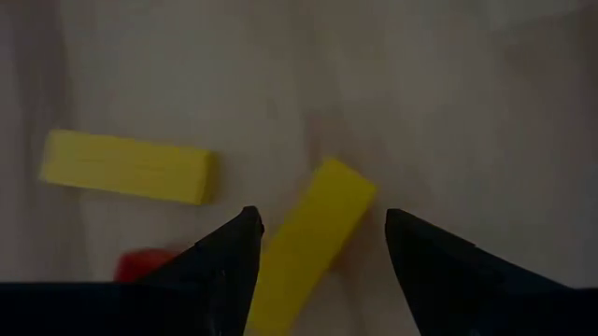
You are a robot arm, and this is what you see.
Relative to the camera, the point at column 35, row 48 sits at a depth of 0.16m.
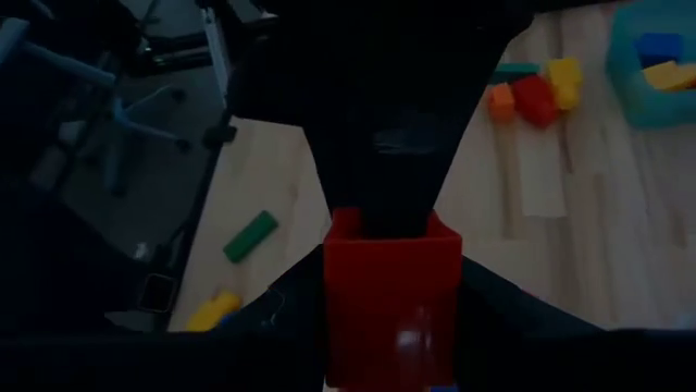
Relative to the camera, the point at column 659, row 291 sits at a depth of 0.32m.
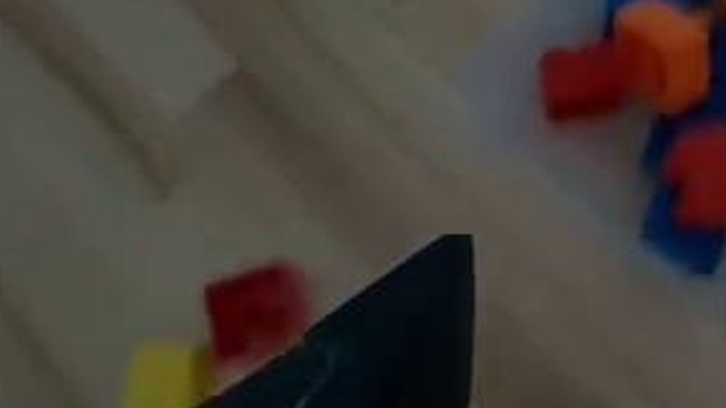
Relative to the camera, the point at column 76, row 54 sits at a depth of 0.40m.
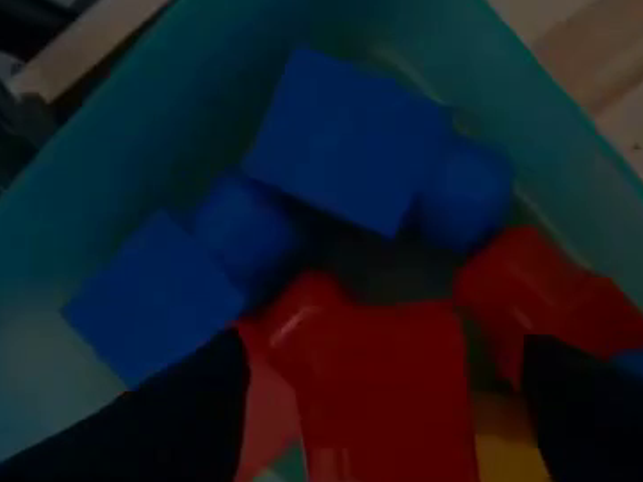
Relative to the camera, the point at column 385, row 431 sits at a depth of 0.10m.
